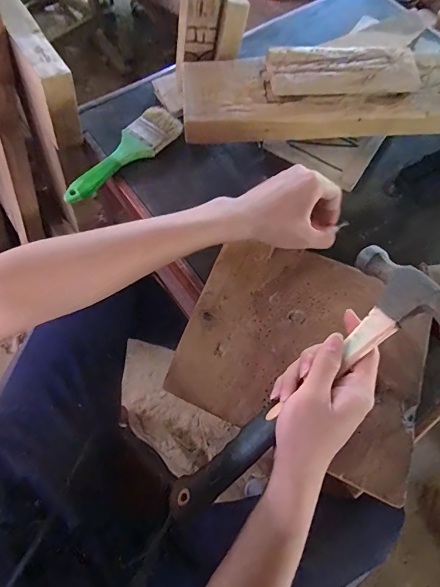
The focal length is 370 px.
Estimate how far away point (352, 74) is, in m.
0.463
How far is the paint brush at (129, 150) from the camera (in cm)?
52.3
